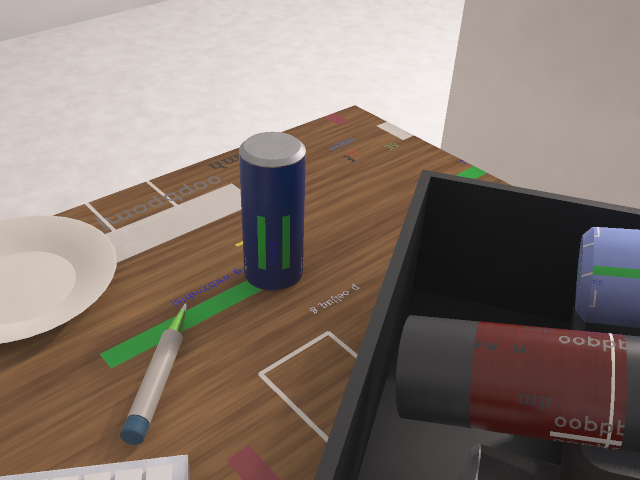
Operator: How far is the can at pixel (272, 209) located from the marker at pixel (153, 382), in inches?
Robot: Around 6.3 in.
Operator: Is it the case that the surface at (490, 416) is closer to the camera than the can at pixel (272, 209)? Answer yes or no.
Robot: Yes.
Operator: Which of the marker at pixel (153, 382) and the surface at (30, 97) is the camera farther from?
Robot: The surface at (30, 97).
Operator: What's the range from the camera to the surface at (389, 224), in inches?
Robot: Around 26.3 in.
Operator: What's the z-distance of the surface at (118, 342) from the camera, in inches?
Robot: Around 20.7 in.
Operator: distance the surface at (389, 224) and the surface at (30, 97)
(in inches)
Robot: Around 77.9 in.
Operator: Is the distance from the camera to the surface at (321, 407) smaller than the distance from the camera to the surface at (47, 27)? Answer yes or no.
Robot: Yes.
